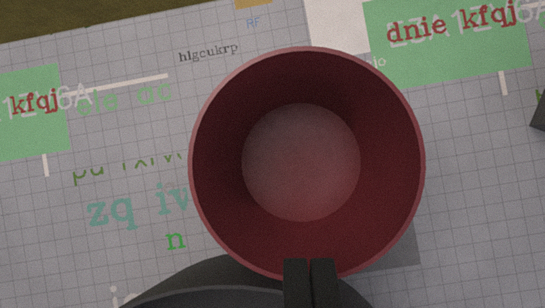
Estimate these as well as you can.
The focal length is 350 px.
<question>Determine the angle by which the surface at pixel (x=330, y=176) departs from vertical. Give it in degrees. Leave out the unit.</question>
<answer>90</answer>
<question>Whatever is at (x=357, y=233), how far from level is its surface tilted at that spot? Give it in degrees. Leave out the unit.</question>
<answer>86</answer>
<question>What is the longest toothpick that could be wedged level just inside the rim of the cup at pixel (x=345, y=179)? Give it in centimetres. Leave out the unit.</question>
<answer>9.0</answer>
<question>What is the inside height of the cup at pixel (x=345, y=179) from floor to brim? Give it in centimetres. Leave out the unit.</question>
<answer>8.9</answer>
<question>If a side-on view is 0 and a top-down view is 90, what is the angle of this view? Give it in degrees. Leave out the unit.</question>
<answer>86</answer>
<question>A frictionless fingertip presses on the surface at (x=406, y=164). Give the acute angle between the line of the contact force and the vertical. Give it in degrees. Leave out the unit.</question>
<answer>87</answer>
